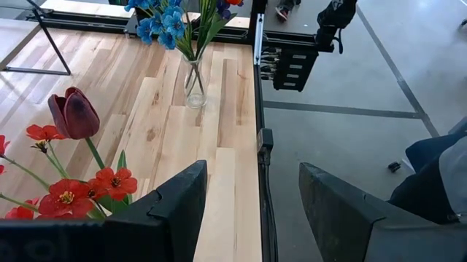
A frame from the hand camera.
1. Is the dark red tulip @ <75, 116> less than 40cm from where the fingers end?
Yes
